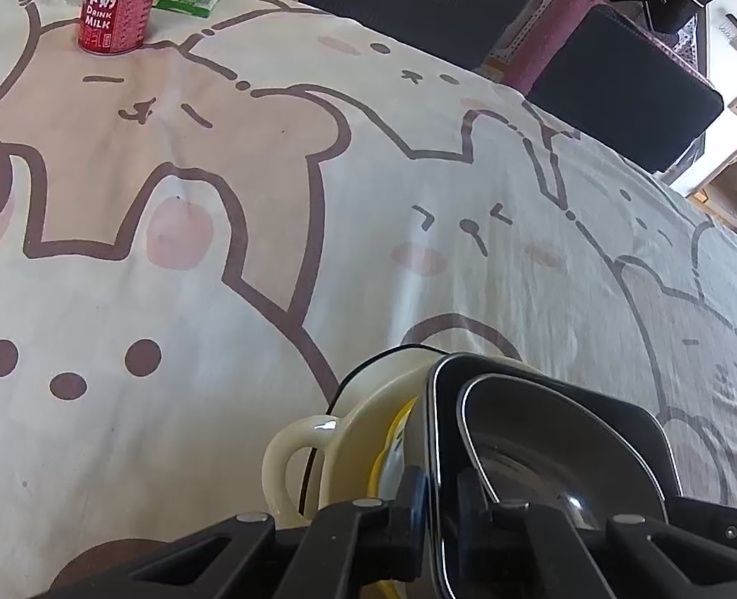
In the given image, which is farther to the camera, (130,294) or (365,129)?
(365,129)

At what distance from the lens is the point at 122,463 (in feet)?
0.771

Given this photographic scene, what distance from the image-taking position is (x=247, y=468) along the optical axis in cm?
26.0

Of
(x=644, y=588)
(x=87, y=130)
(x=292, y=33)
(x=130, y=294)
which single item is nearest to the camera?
(x=644, y=588)

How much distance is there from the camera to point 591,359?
1.341 feet

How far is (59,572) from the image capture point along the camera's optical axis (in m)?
0.192

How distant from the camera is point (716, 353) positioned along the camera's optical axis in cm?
50.4

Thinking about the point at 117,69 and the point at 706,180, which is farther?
the point at 706,180

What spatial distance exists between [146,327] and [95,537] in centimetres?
11.9

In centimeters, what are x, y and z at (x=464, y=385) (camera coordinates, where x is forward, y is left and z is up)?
(18.8, -3.5, -3.1)

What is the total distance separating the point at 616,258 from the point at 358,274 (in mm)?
310

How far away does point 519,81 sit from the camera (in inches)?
73.10

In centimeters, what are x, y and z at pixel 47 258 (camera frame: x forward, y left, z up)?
(28.0, 19.7, 3.0)

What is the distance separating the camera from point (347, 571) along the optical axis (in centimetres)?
7.2

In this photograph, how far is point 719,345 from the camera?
0.518 meters

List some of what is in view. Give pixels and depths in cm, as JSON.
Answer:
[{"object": "bear-print cloth", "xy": [163, 193], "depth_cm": 33.8}, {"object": "square metal tray", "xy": [645, 425], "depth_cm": 20.6}, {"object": "cream bowl", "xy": [355, 428], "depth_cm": 20.8}]

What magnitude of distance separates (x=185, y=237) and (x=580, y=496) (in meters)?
0.272

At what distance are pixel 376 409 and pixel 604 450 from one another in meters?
0.099
